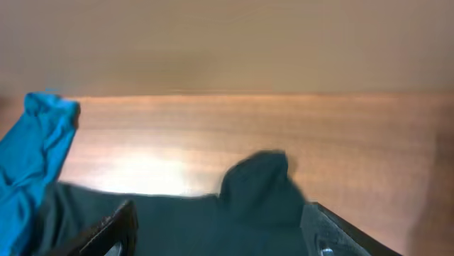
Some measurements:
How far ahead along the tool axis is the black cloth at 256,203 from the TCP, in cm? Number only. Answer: 21
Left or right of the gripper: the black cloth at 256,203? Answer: right
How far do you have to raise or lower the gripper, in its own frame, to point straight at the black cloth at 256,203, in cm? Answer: 19 down
